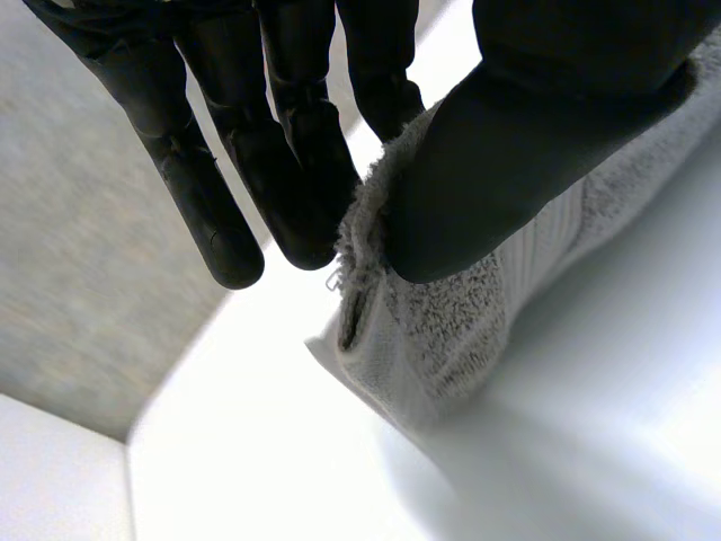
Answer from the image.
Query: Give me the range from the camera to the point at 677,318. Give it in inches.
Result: 9.3
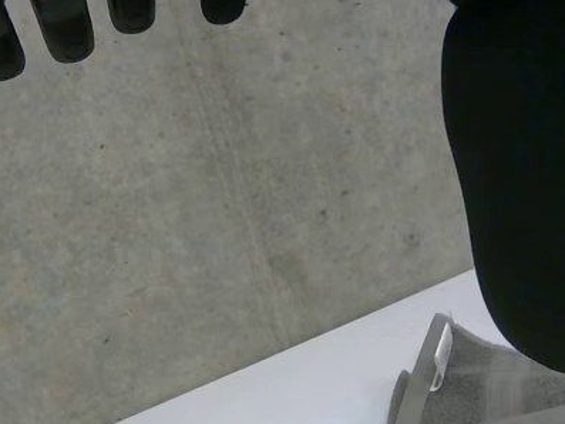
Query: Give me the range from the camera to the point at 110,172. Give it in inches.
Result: 24.9
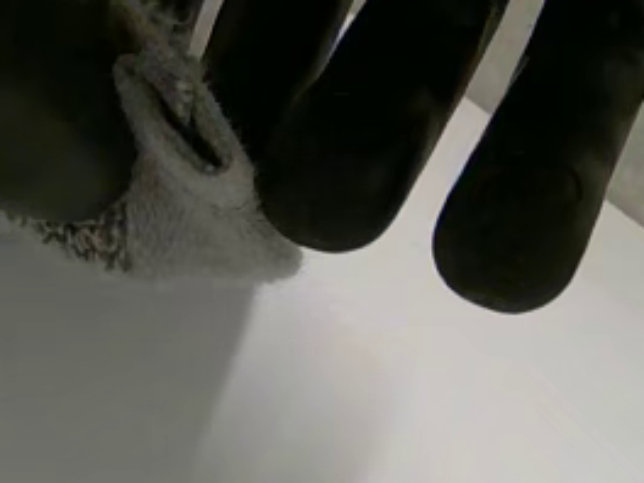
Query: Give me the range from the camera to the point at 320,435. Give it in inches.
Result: 9.3
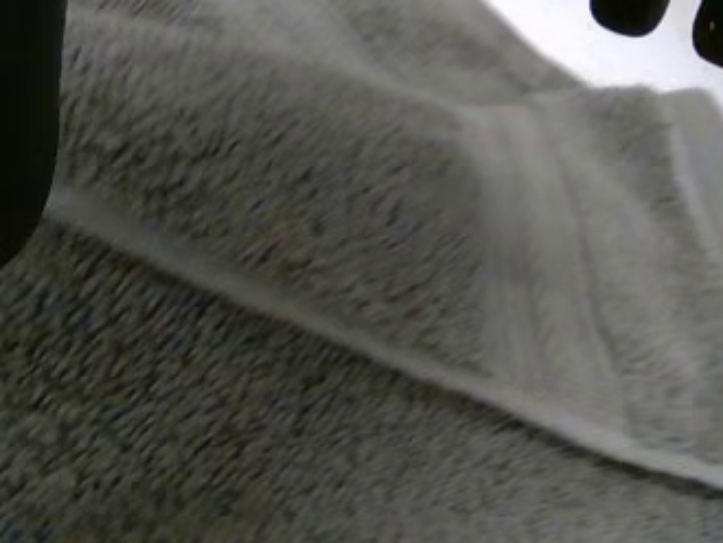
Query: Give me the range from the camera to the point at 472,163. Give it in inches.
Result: 8.8
